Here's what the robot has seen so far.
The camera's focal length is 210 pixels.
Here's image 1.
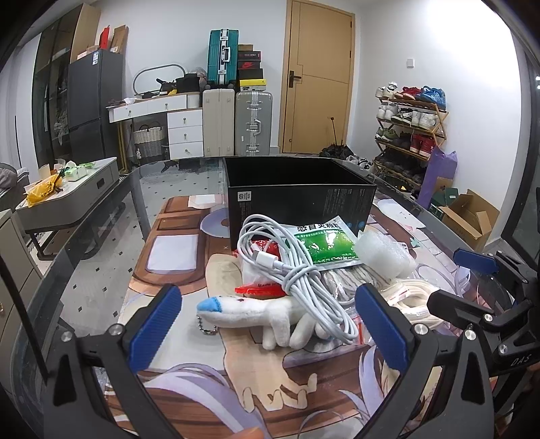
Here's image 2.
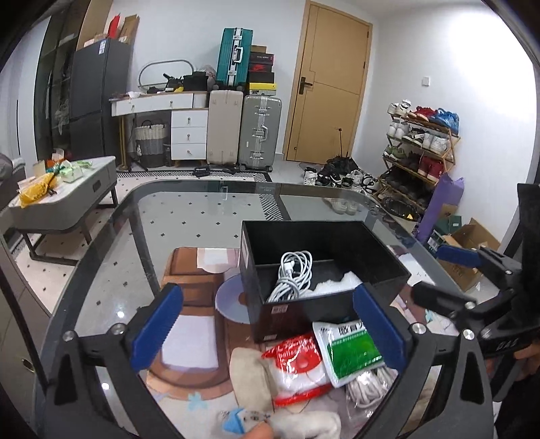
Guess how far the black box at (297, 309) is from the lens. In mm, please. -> Close to 162 mm.
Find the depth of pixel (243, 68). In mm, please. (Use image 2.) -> It's about 1455 mm away.
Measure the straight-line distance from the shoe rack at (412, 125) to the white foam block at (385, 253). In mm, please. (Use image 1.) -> My estimate is 1658 mm.
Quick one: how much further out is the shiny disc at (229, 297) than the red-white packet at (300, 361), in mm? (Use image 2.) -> 79 mm.
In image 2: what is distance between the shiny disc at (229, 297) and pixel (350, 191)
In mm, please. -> The distance is about 535 mm.
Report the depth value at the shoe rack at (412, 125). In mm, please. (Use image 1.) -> Approximately 1188 mm.
